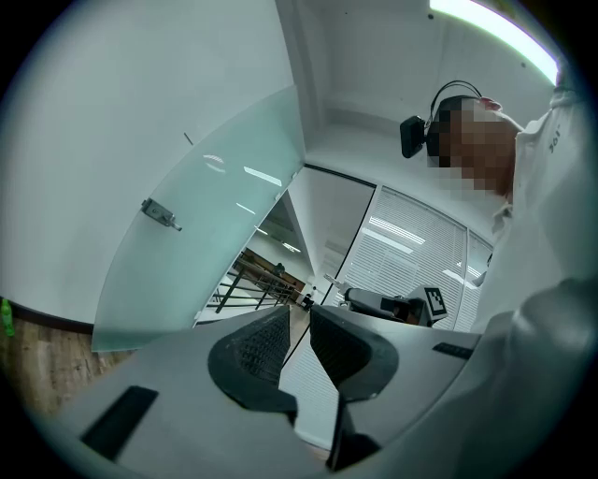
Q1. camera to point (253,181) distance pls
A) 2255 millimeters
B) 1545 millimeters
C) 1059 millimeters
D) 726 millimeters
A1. C)

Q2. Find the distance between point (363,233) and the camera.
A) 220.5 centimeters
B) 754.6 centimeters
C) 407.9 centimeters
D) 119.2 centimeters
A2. D)

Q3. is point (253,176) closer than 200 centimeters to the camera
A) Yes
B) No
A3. A)

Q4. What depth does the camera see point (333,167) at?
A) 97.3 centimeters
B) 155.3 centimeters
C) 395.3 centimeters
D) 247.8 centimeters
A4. B)

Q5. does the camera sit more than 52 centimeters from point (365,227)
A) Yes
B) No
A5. A)

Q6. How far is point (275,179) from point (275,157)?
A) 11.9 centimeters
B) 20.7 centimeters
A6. B)

